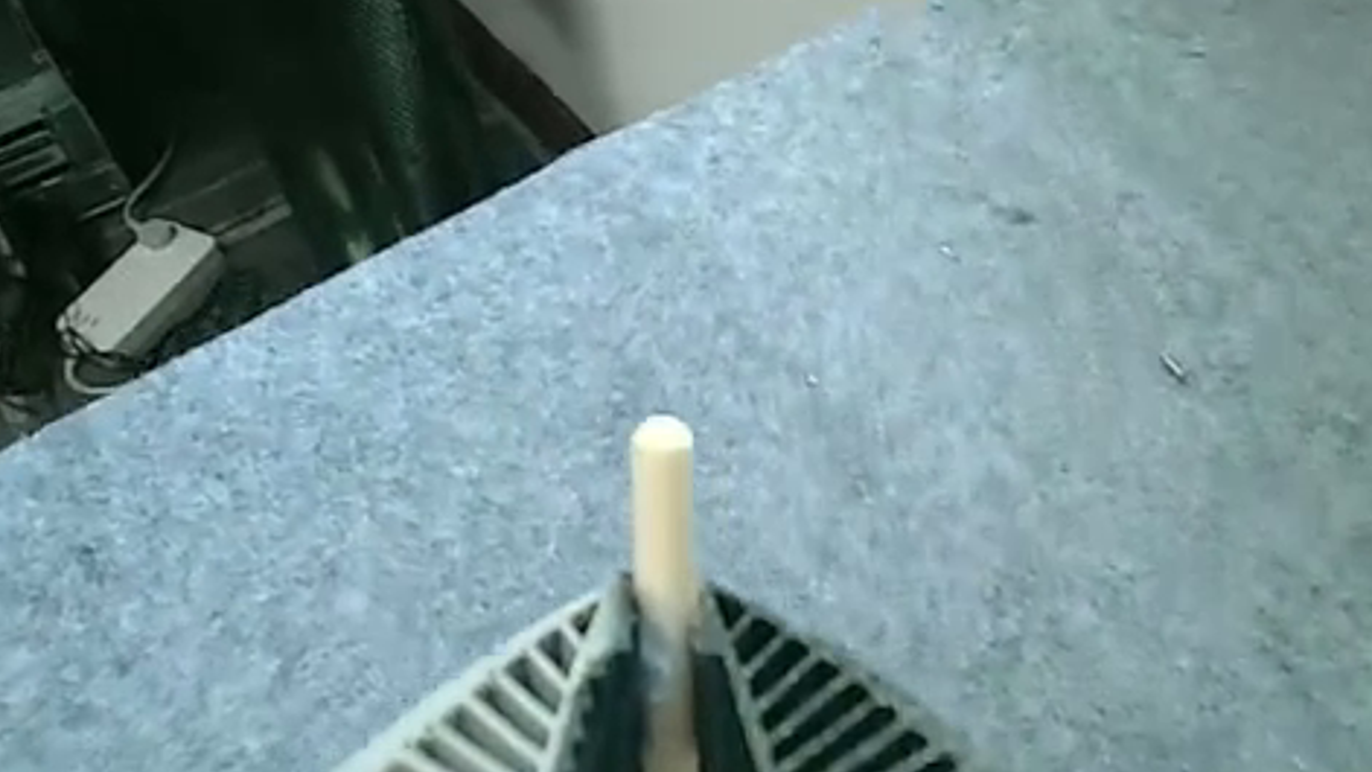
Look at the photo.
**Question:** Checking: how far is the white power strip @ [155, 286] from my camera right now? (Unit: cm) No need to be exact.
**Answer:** 133 centimeters or so.

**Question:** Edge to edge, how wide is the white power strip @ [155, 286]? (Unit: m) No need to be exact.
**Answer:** Close to 0.09 meters.

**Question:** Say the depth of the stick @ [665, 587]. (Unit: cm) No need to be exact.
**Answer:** Roughly 13 centimeters.

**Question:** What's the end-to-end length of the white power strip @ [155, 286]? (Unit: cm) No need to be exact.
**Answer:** Probably 16 centimeters.

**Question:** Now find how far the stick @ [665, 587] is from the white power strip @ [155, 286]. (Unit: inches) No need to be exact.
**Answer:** Roughly 54 inches in a straight line.

